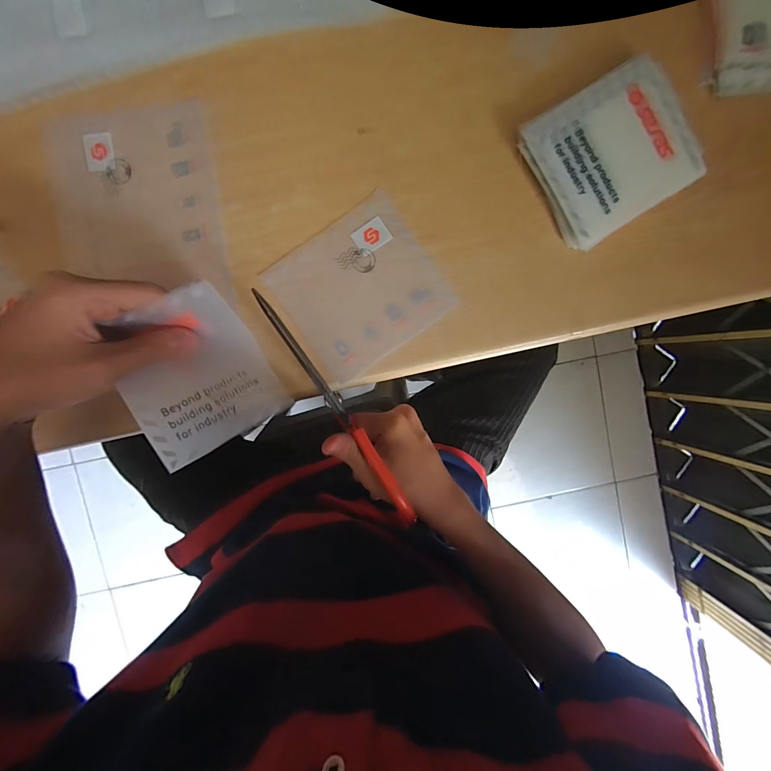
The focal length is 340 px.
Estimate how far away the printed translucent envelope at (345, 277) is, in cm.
27.8
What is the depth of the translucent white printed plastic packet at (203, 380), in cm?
23.6
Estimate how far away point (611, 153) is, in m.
0.260
